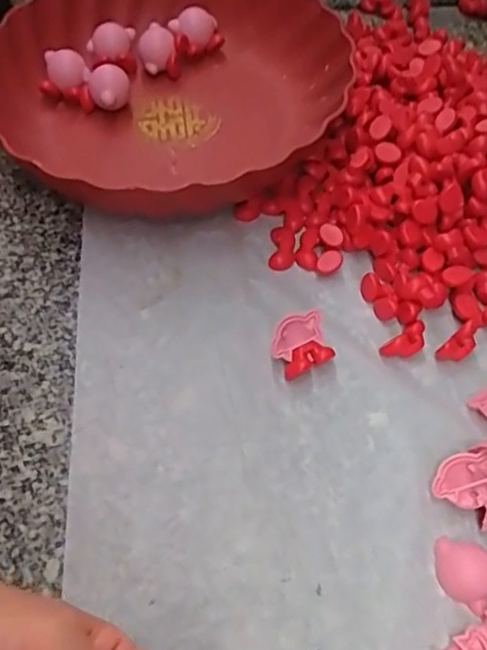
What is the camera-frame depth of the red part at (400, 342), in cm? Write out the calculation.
Edges: (383, 356), (423, 323)
Physical size parallel to the image plane ≈ 3.1 cm
Size in the image = sqrt((423 - 383)^2 + (356 - 323)^2) = 52 px
Focal length ≈ 590 px
Distance from the camera = focal length * physical size / size in the image = 590 * 3.1 / 52 = 35.2 cm
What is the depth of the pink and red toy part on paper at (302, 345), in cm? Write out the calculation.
Edges: (271, 356), (322, 330)
Physical size parallel to the image plane ≈ 3.3 cm
Size in the image = sqrt((322 - 271)^2 + (356 - 330)^2) = 57 px
Distance from the camera = focal length * physical size / size in the image = 590 * 3.3 / 57 = 34.2 cm
